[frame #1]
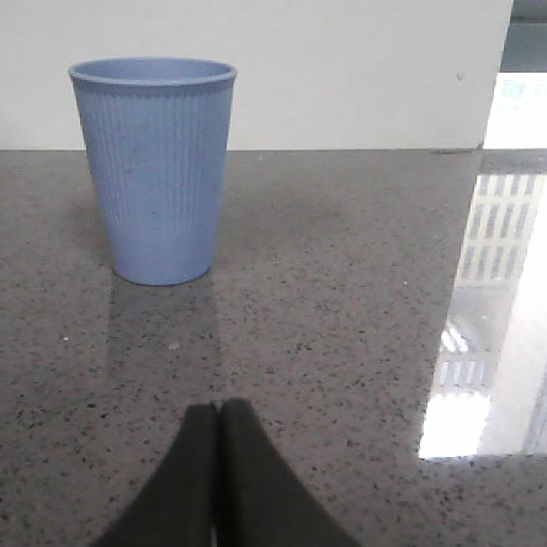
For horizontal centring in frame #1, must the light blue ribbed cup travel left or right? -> right
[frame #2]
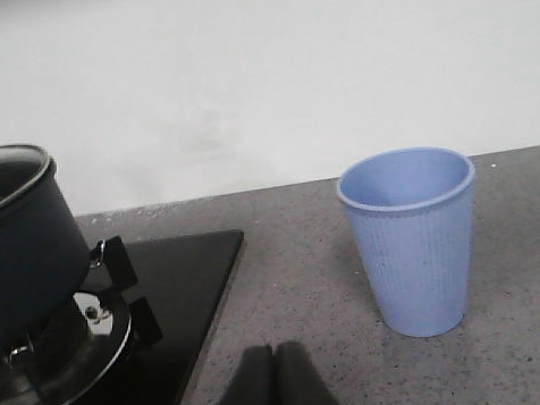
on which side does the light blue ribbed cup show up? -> right
